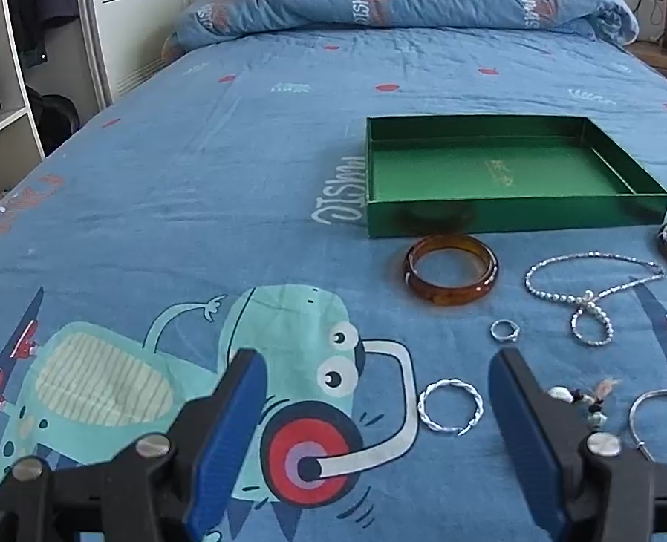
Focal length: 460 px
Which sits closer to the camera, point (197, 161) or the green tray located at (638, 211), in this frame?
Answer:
green tray located at (638, 211)
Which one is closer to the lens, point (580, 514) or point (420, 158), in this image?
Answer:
point (580, 514)
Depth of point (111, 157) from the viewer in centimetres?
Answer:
65
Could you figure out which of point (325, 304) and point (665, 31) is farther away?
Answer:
point (665, 31)
